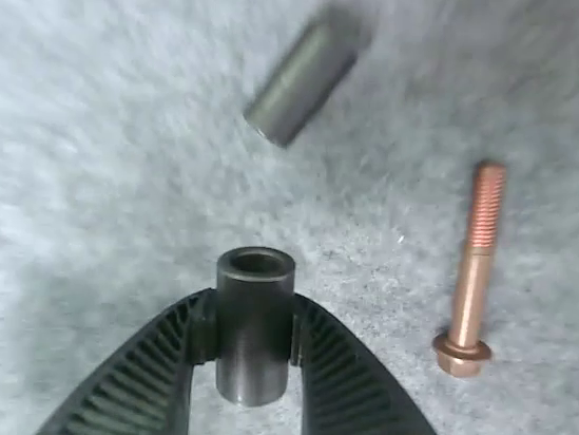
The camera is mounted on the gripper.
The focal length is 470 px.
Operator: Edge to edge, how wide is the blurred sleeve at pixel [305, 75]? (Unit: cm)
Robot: 1.7 cm.
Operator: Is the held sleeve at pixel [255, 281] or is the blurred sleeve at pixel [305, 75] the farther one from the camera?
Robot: The blurred sleeve.
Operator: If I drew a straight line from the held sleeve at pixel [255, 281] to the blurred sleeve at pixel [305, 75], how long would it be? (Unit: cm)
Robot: 6.4 cm.
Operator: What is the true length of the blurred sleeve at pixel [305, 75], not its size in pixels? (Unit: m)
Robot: 0.047 m.
